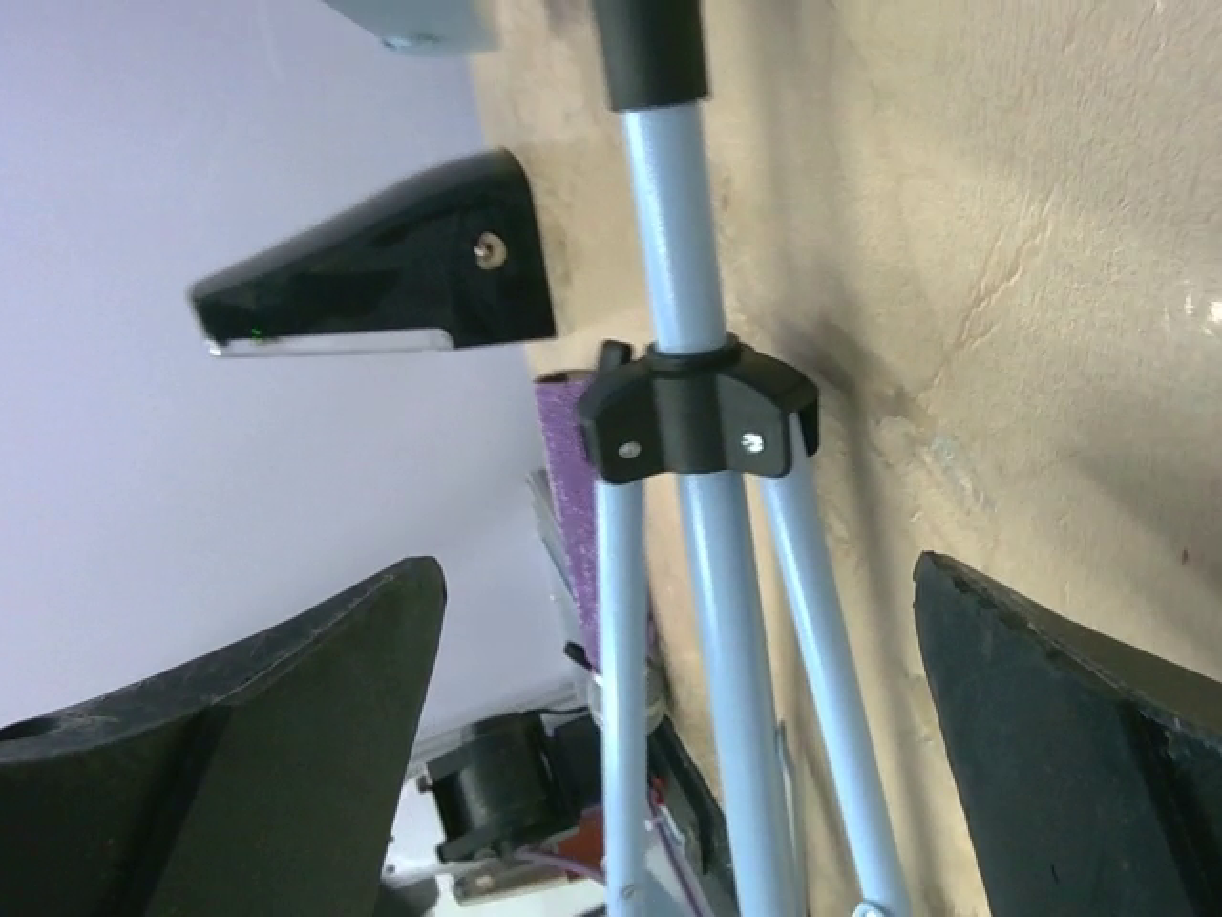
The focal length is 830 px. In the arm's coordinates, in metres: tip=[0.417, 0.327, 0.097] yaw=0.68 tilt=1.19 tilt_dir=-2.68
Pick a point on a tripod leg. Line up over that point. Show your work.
Tripod leg: at (713, 491)
Going straight down, the gripper lands at: (1019, 511)
Gap right in the image ≈ -0.058 m
Gap up in the image ≈ -0.022 m, ignoring height (the point only appears above the landing spot because of the viewpoint)
Image right, in the arm's axes = (cos(yaw), sin(yaw)) = (cos(0.68), sin(0.68)) = (0.778, 0.629)
Image up, in the arm's axes = (-sin(yaw), cos(yaw)) = (-0.629, 0.778)
Move = gap right * image right + gap up * image up = -0.058 * (0.778, 0.629) + (-0.022) * (-0.629, 0.778) = (-0.031, -0.054) m
Target = tip + move = (0.417, 0.327) + (-0.031, -0.054) = (0.386, 0.273) m
Length of the move = sqrt((-0.031)^2 + (-0.054)^2) = 0.062 m
Already lined up (within 0.02 m)? 0.062 >= 0.02, so no
